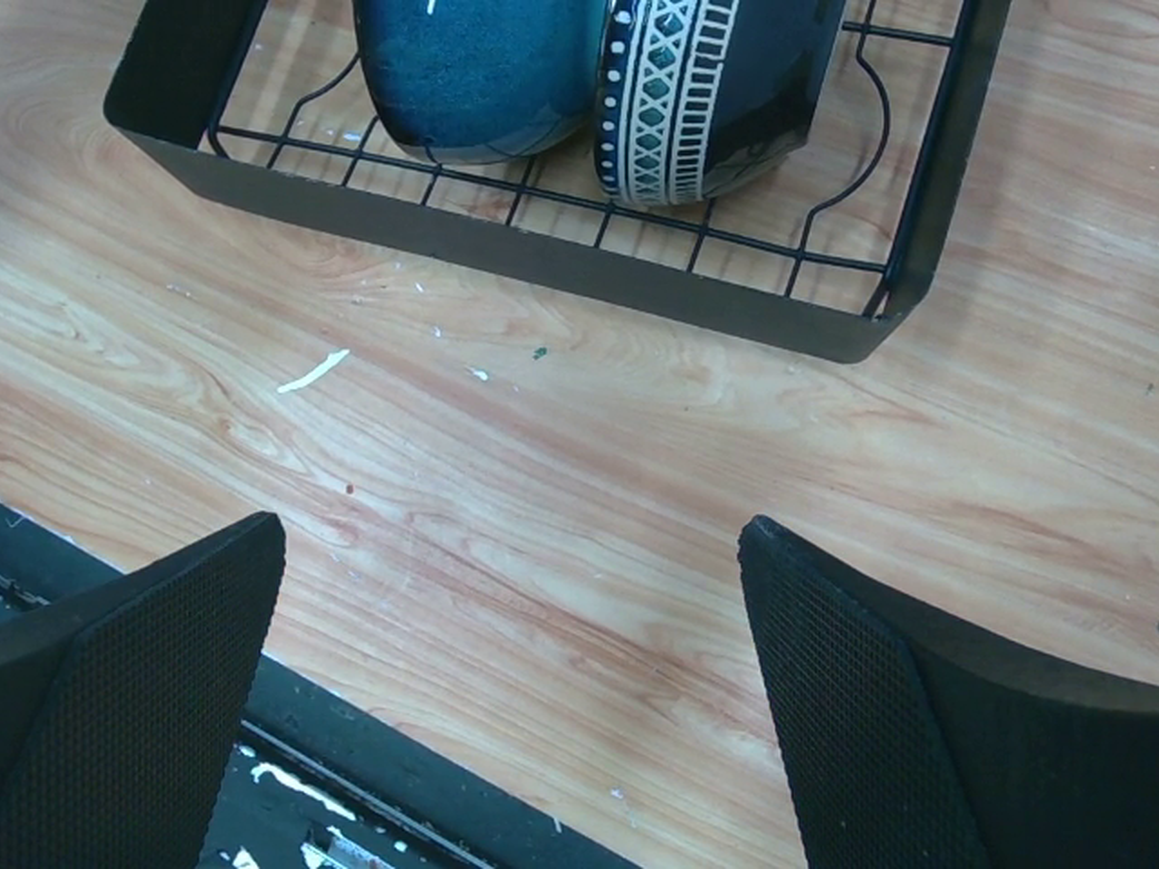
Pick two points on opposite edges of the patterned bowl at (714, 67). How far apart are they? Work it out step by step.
True size ≈ 6.5 cm
Edges: (600, 103), (817, 103)
Apparent size = 817 − 600 = 217 px
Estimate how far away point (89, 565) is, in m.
0.332
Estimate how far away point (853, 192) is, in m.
0.300
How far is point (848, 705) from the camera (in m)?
0.097
